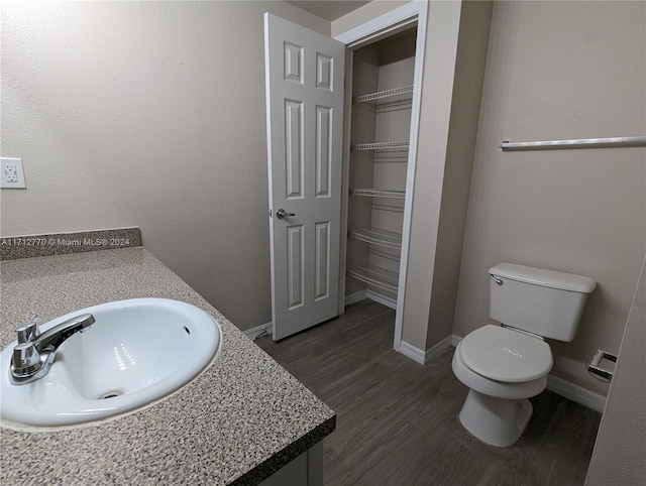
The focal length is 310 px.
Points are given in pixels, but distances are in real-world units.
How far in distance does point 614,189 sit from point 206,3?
7.30ft

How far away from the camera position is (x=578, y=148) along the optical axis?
1547mm

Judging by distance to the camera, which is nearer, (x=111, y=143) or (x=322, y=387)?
(x=111, y=143)

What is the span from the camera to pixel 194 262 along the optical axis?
6.07 ft

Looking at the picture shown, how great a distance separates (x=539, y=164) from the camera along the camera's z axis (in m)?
1.68

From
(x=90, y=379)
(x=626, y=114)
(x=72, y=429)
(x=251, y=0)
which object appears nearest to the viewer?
(x=72, y=429)

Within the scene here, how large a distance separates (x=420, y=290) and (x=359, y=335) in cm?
66

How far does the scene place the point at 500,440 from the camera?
1407 mm

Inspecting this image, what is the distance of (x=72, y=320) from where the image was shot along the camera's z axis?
662 mm

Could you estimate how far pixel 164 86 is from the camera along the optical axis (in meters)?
1.58

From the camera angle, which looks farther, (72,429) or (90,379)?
(90,379)

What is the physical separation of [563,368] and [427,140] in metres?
1.47

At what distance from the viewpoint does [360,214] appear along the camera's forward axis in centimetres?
277

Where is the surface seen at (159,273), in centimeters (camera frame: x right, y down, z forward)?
(-60, 11, 115)

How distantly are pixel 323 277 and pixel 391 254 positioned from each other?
719mm

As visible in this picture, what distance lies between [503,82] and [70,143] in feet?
7.24

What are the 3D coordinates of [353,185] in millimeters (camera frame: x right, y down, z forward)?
(261, -493, 2654)

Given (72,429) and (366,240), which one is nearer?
(72,429)

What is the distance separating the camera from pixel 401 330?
2086 millimetres

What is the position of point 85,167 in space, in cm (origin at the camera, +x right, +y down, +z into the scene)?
(-109, -34, 143)

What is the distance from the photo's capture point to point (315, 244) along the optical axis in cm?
226

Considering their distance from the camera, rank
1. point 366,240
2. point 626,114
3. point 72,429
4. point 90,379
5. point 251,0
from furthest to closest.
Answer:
point 366,240, point 251,0, point 626,114, point 90,379, point 72,429

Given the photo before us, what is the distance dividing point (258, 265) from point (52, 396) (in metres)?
1.62
